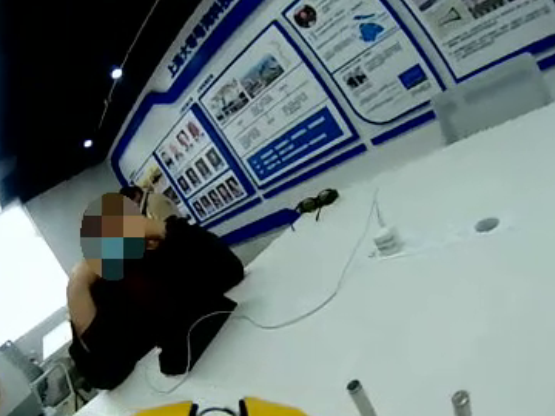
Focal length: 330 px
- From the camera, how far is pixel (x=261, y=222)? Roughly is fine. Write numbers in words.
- Three hundred thirty-four centimetres.
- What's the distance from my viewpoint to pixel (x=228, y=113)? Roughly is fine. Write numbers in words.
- Two hundred eighty-six centimetres.
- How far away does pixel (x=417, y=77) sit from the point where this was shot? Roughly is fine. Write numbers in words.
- One hundred eighty-five centimetres.
